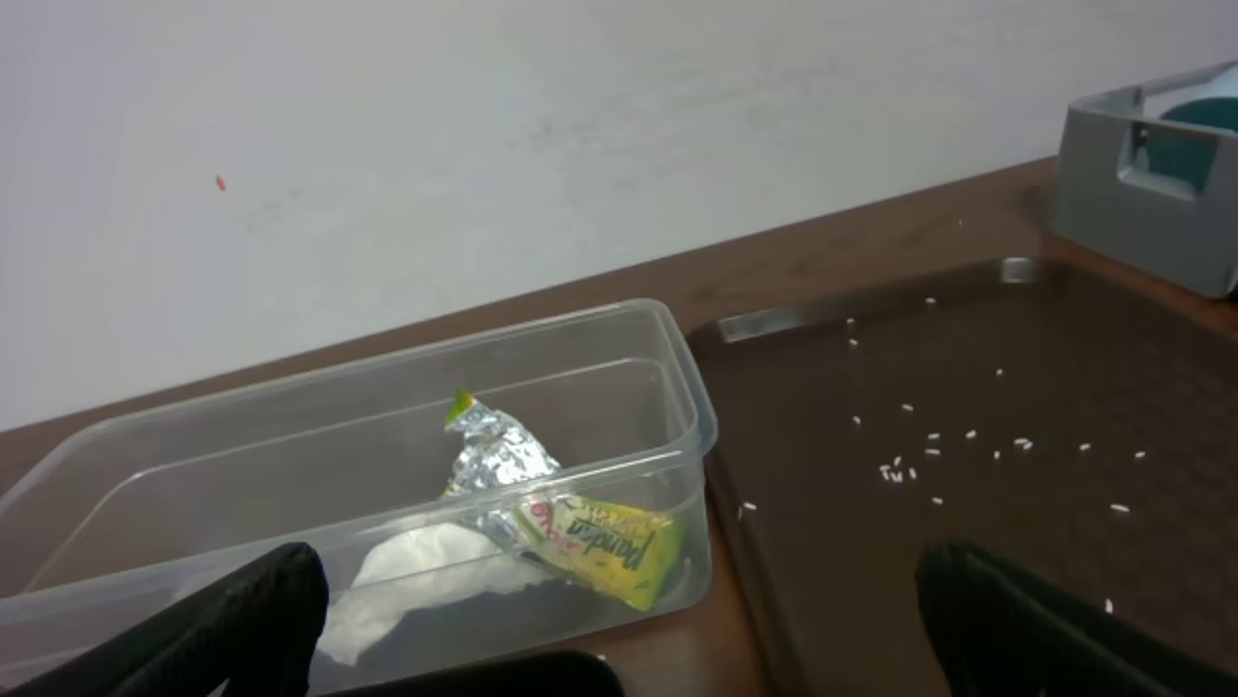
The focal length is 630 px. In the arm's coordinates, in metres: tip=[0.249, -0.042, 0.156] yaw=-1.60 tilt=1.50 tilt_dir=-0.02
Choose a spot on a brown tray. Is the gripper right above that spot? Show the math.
Brown tray: at (1020, 351)
Spot straight below the gripper: below the image
Offset right in the image ≈ 0.226 m
Offset up in the image ≈ 0.271 m
Image right, in the arm's axes = (cos(yaw), sin(yaw)) = (cos(-1.60), sin(-1.60)) = (-0.029, -1.000)
Image up, in the arm's axes = (-sin(yaw), cos(yaw)) = (1.000, -0.029)
Move = offset right × image right + offset up × image up = 0.226 × (-0.029, -1.000) + 0.271 × (1.000, -0.029) = (0.264, -0.234) m
Target = tip + move = (0.249, -0.042) + (0.264, -0.234) = (0.513, -0.276) m
Distance to move = √(0.264² + (-0.234)²) = 0.353 m
Lined up (within 0.02 m)? 0.353 ≥ 0.02, so no
